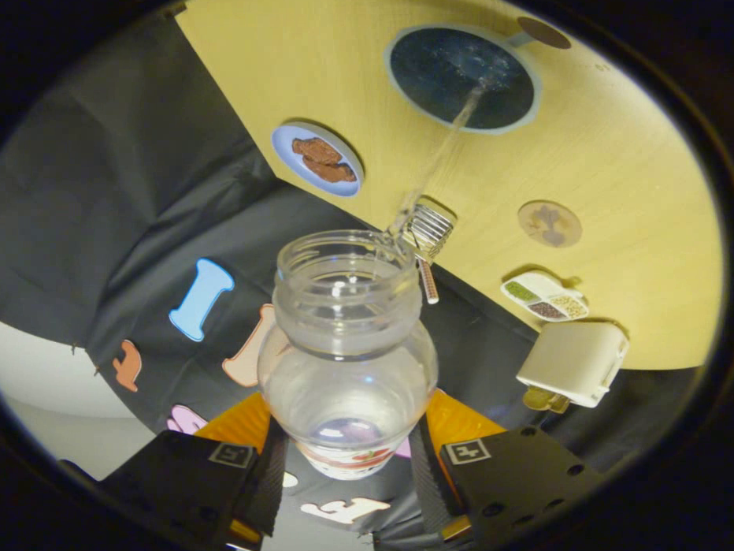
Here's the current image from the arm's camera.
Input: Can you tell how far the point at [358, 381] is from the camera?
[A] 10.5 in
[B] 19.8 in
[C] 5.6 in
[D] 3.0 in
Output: D
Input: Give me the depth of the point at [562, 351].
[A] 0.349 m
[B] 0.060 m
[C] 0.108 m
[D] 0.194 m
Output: A
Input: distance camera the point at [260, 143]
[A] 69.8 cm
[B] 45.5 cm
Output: B
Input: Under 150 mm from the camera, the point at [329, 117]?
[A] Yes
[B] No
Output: B
